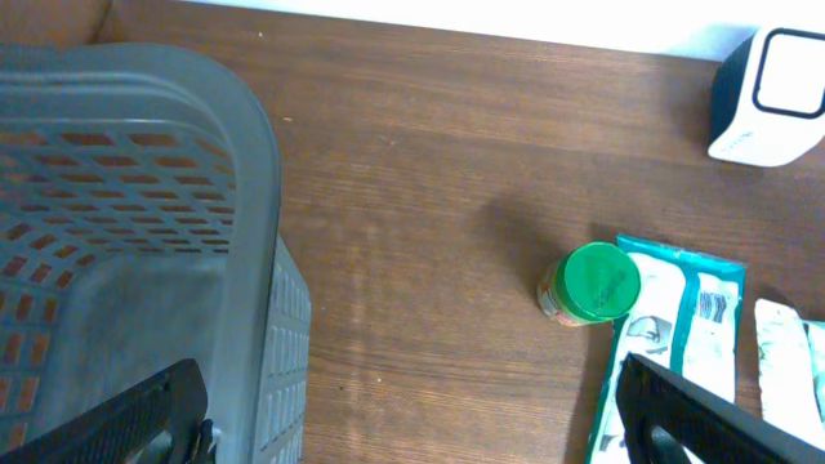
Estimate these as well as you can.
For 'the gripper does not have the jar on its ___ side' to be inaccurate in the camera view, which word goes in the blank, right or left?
right
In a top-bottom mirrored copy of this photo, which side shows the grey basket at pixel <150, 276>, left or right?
left
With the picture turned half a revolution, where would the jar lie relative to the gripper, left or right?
left
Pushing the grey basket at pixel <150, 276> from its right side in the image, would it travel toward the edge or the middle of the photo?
the edge
